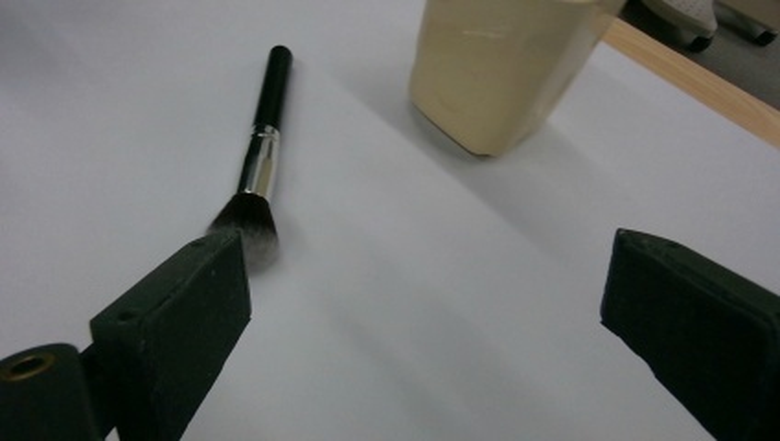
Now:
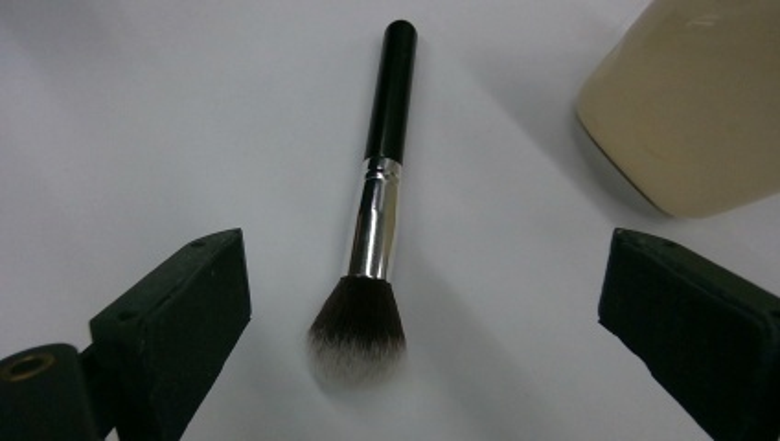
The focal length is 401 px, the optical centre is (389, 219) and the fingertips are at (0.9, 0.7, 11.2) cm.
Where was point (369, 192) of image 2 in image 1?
[254, 145]
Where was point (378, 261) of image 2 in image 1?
[259, 187]
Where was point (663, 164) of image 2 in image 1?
[459, 115]
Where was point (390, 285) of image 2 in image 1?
[268, 203]
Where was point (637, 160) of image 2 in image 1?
[447, 118]
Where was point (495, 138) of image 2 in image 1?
[353, 118]
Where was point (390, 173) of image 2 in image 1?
[271, 135]
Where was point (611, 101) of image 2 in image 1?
[420, 79]
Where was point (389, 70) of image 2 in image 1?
[269, 74]
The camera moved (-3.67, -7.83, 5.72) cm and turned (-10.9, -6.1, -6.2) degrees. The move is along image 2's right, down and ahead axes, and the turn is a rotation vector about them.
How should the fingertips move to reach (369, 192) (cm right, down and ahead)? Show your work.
In image 1: (254, 145)
Lens distortion: small
Corrected for the turn = (254, 145) rotated by (10.9, 6.1, 6.2) degrees = (307, 53)
Parallax in y = 53 - 192 = -139 px
Pixels from centre = 53 - 219 = -166 px
Depth = (focal length · move down - pixels from centre · move ahead) / parallax = (401 · (-7.83) - (-166) · 5.72) / (-139) = (-3139.83 - (-949.52)) / (-139) = -2190.31 / (-139) = 15.8 cm
Right of the camera = (x - centre x) · depth / focal length = (369 - 389) · 15.8 / 401 = -0.8 cm
Down from the camera = (y - centre y) · depth / focal length = (192 - 219) · 15.8 / 401 = -1.1 cm
From the fingertips = (right, down, depth) - fingertips = (-0.8, -1.1, 15.8) - (0.9, 0.7, 11.2) = (-1.7, -1.8, 4.6) cm
Between the fingers? no
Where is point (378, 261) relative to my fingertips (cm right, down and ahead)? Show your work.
In image 1: (259, 187)
Lens distortion: small
Corrected for the turn = (259, 187) rotated by (10.9, 6.1, 6.2) degrees = (309, 98)
Parallax in y = 98 - 261 = -163 px
Pixels from centre = 98 - 219 = -121 px
Depth = (focal length · move down - pixels from centre · move ahead) / parallax = (401 · (-7.83) - (-121) · 5.72) / (-163) = (-3139.83 - (-692.12)) / (-163) = -2447.71 / (-163) = 15.0 cm
Right of the camera = (x - centre x) · depth / focal length = (378 - 389) · 15.0 / 401 = -0.4 cm
Down from the camera = (y - centre y) · depth / focal length = (261 - 219) · 15.0 / 401 = 1.6 cm
From the fingertips = (right, down, depth) - fingertips = (-0.4, 1.6, 15.0) - (0.9, 0.7, 11.2) = (-1.3, 0.9, 3.8) cm
Between the fingers? no
